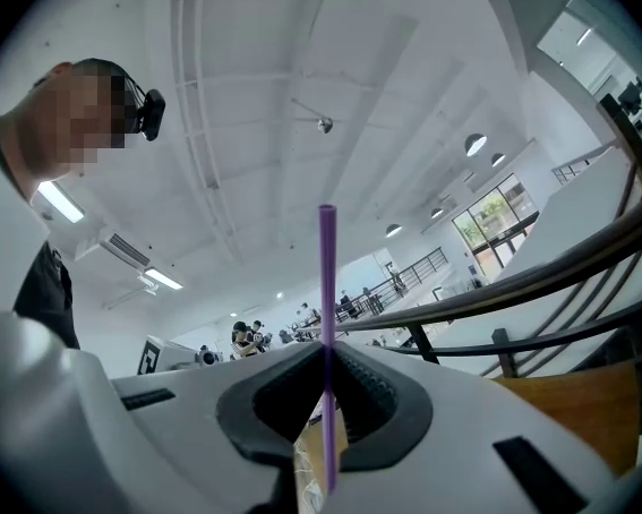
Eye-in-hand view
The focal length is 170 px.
Query: Give me the depth of the point at [387, 173]. Give it in feet. Round it.
Result: 15
Query: Give me the range from the camera to the point at [416, 262]. Give it in feet. Round it.
Result: 21
Query: I need to know which is nearer the camera, the point at [203, 168] or the point at [288, 281].
Result: point at [203, 168]
Query: Which object lies further away from the lens, the point at [182, 156] or the point at [246, 257]?
Result: point at [246, 257]
Query: Any idea how far the point at [416, 262] is from the point at [182, 156]? Give it in feet. Round it.
Result: 25
Query: Please tell me the depth of the point at [298, 135] as seen from the camera. Give it in feet. Round it.
Result: 8
Query: Could you work out the distance between the point at [203, 168] and the point at [387, 173]? Give it in feet. Round it.
Result: 15
